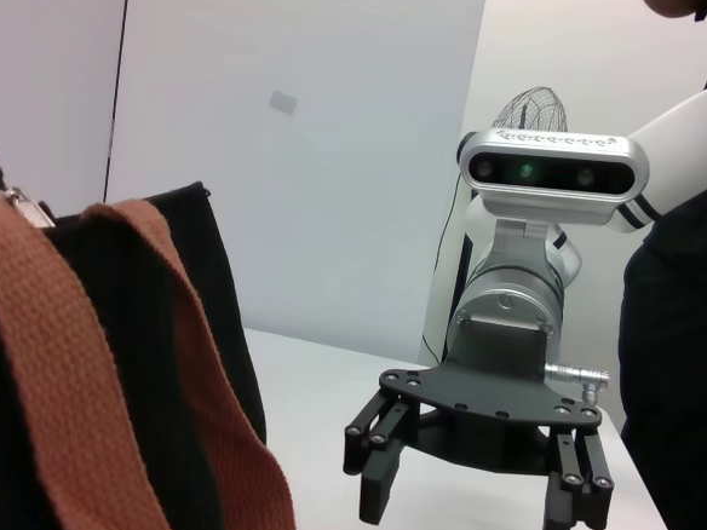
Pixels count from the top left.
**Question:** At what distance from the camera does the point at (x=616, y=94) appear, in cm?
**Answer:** 228.2 centimeters.

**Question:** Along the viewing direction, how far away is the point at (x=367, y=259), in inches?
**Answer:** 32.9 inches.

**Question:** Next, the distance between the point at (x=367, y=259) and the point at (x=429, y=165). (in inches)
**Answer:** 4.9 inches.

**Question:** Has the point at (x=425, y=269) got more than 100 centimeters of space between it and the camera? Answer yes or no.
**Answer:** No.

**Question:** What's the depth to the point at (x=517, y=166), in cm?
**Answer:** 40.9 centimeters.

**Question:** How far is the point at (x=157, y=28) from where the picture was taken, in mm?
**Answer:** 804 millimeters.

